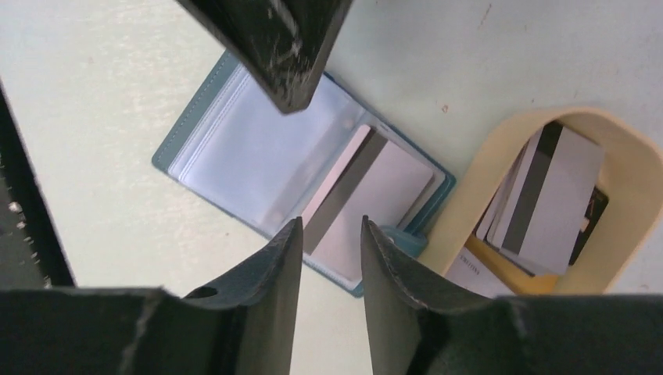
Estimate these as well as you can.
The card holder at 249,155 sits 7.4 centimeters from the gripper's fingertips.
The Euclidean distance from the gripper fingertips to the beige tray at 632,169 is 18.9 centimeters.
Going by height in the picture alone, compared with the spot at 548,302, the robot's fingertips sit higher.
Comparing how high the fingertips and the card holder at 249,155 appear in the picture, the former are lower.
